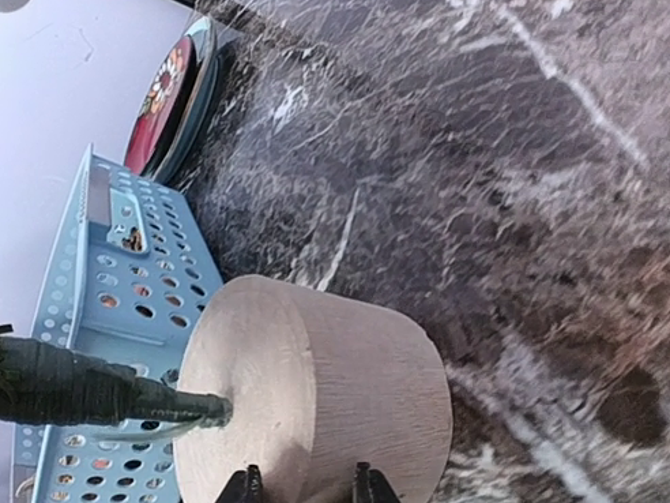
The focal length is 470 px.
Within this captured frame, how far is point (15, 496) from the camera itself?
287mm

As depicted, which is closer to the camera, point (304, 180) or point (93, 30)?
point (304, 180)

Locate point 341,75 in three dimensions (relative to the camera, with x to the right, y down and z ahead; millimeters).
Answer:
(4, -83, 211)

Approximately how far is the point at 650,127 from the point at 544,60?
0.042 metres

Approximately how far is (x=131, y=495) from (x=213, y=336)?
0.136 m

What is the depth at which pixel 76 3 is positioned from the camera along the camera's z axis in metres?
0.530

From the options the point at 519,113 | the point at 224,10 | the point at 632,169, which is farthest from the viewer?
the point at 224,10

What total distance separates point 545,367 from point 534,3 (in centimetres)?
11.3

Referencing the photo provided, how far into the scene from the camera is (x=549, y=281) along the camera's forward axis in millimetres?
108

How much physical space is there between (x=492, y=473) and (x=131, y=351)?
5.00 inches

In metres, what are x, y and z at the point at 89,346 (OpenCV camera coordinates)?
(-0.086, 0.034, 0.146)

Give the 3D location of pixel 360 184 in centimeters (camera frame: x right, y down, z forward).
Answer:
(1.0, -2.6, 17.8)

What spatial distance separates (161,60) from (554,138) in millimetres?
642

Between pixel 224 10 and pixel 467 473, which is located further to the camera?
pixel 224 10

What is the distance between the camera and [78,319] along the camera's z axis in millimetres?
140

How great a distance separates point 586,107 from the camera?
0.109 metres

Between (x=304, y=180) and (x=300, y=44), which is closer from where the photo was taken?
(x=304, y=180)

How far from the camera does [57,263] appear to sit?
0.318m

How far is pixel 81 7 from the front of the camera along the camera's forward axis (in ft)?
1.754

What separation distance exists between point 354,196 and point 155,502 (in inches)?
7.30

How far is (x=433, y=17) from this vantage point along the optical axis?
0.551 feet

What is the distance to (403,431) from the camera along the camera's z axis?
0.341 feet

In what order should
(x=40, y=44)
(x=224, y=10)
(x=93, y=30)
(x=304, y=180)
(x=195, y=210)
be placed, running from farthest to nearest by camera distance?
(x=93, y=30) > (x=40, y=44) > (x=224, y=10) > (x=195, y=210) > (x=304, y=180)
